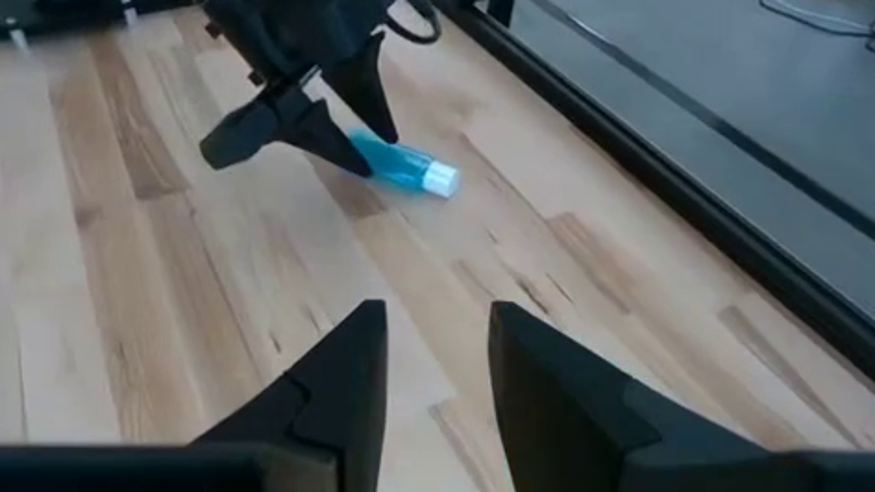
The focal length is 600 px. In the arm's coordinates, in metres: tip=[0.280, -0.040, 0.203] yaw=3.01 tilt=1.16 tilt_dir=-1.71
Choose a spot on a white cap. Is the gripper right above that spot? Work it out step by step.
White cap: pixel (441, 180)
Where the gripper would land: below the picture
Offset right in the picture: about 0.037 m
Offset up in the picture: about 0.275 m
Picture right, in the arm's axes = (cos(yaw), sin(yaw)) = (cos(3.01), sin(3.01)) = (-0.991, 0.131)
Picture up, in the arm's axes = (-sin(yaw), cos(yaw)) = (-0.131, -0.991)
Move = offset right * picture right + offset up * picture up = 0.037 * (-0.991, 0.131) + 0.275 * (-0.131, -0.991) = (-0.073, -0.268) m
Target = tip + move = (0.280, -0.040) + (-0.073, -0.268) = (0.207, -0.308) m
Length of the move = sqrt((-0.073)^2 + (-0.268)^2) = 0.278 m
Lined up (within 0.02 m)? 0.278 >= 0.02, so no
